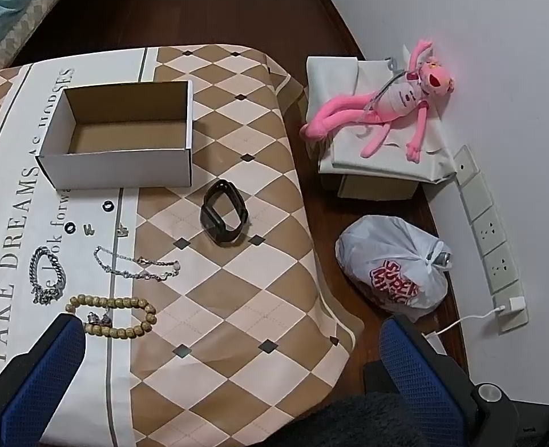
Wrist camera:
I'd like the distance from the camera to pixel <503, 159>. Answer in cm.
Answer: Around 63.9 centimeters
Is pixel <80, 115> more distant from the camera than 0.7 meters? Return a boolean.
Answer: False
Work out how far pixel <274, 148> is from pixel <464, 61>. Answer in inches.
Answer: Around 23.9 inches
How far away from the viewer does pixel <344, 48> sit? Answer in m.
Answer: Around 1.421 meters
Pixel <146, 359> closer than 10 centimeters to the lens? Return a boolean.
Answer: False
